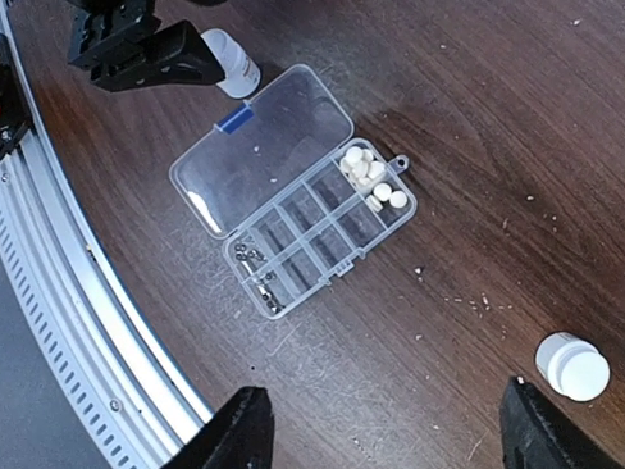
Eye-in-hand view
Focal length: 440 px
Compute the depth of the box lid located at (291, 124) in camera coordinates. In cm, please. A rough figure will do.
32 centimeters
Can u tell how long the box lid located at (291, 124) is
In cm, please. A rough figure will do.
14 centimeters
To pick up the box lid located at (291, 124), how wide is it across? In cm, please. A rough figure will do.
7 centimeters
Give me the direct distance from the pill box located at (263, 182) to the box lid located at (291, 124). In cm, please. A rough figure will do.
5 centimeters
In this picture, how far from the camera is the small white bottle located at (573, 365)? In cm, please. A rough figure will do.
20 centimeters
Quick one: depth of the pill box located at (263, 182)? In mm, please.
311 millimeters
